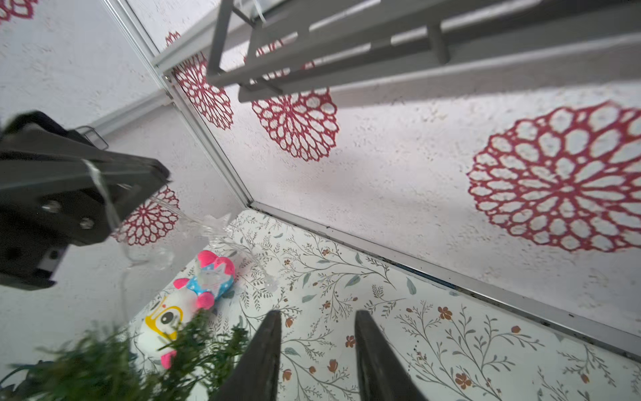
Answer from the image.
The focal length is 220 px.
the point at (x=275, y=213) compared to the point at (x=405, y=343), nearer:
The point at (x=405, y=343)
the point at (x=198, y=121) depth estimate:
63.6 cm
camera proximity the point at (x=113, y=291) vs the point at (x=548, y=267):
The point at (x=548, y=267)
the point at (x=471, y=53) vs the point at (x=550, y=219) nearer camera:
The point at (x=471, y=53)
